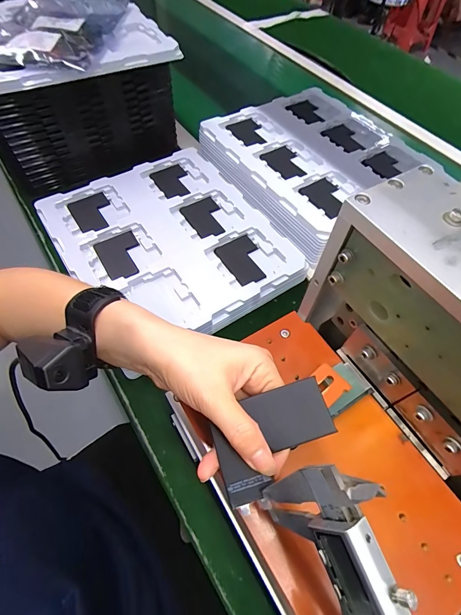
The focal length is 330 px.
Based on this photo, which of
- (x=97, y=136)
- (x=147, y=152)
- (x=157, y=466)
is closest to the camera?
(x=157, y=466)

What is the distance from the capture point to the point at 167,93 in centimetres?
52.3

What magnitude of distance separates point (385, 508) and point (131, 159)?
0.587 m

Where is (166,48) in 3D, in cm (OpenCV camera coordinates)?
(-9.2, -37.2, 46.9)

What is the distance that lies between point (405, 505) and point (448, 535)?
0.031 metres

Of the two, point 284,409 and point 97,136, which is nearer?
point 284,409

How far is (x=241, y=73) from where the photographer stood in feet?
2.498

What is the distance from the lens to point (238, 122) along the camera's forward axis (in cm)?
57.4

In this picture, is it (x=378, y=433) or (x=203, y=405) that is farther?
(x=378, y=433)

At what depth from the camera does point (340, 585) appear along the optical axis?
0.479ft

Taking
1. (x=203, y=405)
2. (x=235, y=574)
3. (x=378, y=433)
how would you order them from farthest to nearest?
(x=235, y=574), (x=378, y=433), (x=203, y=405)

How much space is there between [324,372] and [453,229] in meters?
0.138

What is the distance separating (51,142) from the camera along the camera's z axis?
1.599 feet

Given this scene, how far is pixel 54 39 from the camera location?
436mm

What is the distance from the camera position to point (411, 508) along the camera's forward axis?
9.19 inches

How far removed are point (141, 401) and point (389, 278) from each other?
0.290 meters

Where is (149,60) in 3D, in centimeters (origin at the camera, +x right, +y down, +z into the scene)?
(-11.4, -34.9, 46.3)

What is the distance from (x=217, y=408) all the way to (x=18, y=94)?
0.479 metres

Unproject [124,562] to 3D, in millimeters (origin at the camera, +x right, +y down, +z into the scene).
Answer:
(-110, 263, 337)

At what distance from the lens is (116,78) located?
455 millimetres

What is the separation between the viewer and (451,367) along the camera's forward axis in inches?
7.67

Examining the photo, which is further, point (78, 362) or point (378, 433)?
point (378, 433)

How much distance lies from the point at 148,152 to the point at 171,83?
11.1cm
